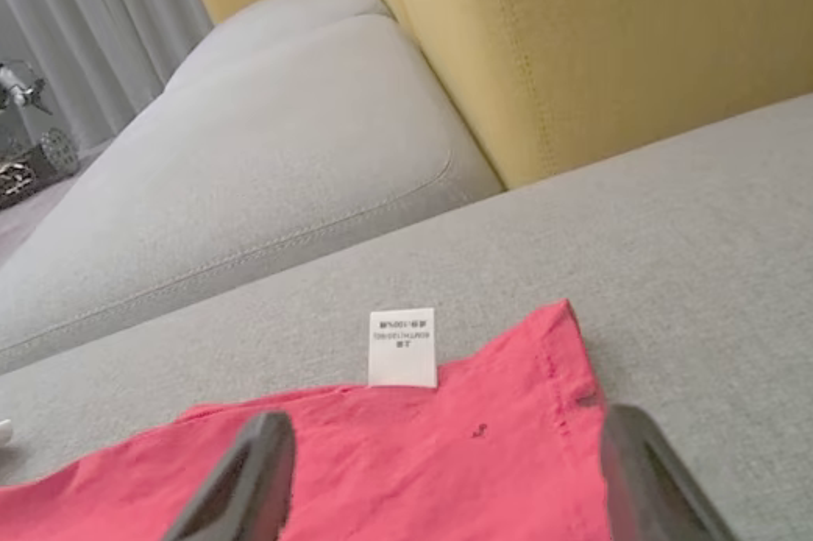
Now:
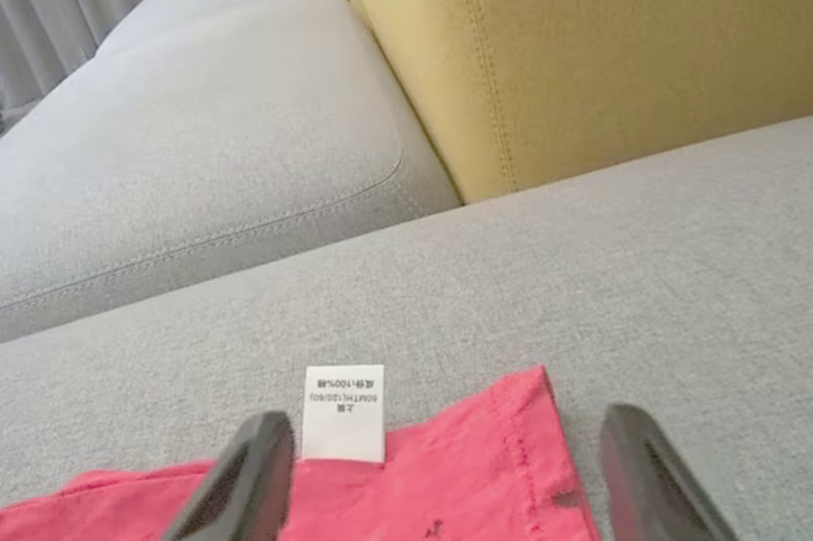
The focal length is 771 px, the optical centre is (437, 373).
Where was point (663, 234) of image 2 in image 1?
[682, 196]
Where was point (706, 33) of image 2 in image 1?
[727, 20]
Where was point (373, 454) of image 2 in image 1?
[427, 381]
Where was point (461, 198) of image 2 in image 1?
[503, 186]
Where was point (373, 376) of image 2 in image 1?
[425, 317]
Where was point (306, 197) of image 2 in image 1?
[364, 198]
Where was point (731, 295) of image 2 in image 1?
[737, 239]
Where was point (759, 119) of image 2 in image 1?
[785, 97]
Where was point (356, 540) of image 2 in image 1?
[415, 443]
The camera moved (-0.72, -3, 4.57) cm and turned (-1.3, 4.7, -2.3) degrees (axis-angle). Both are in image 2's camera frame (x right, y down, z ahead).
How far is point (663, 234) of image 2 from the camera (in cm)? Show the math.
In image 1: (682, 196)
Lens distortion: small
Corrected for the turn = (682, 196) rotated by (1.3, -4.7, 2.3) degrees = (622, 190)
Disparity in y = 190 − 234 = -44 px
Pixels from centre = 190 − 373 = -183 px
Depth = (focal length × move down − pixels from centre × move ahead) ÷ disparity = (771 × (-3) − (-183) × 4.57) ÷ (-44) = (-2313 − (-836.31)) ÷ (-44) = -1476.69 ÷ (-44) = 33.6 cm
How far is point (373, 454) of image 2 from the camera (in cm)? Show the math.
In image 1: (427, 381)
Lens distortion: small
Corrected for the turn = (427, 381) rotated by (1.3, -4.7, 2.3) degrees = (364, 362)
Disparity in y = 362 − 454 = -92 px
Pixels from centre = 362 − 373 = -11 px
Depth = (focal length × move down − pixels from centre × move ahead) ÷ disparity = (771 × (-3) − (-11) × 4.57) ÷ (-92) = (-2313 − (-50.27)) ÷ (-92) = -2262.73 ÷ (-92) = 24.6 cm
